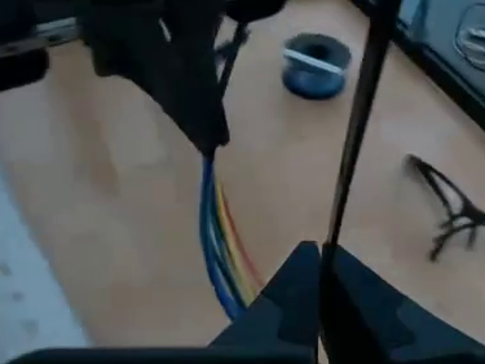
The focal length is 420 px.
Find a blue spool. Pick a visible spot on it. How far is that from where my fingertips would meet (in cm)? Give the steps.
Where the fingertips would meet: pixel (321, 261), depth ≈ 10.9 cm
Blue spool: pixel (312, 78), depth ≈ 41.3 cm
Forward = object depth - fingertip depth = 41.3 - 10.9 = 30.4 cm
Right of the fingertips ≈ 2.0 cm
Down from the fingertips ≈ -12.8 cm
Distance = √(forward² + right² + down²) = √(30.4² + 2.0² + (-12.8)²) = 33.0 cm
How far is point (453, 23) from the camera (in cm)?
225.1
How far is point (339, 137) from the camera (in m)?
0.403
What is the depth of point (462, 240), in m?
0.349
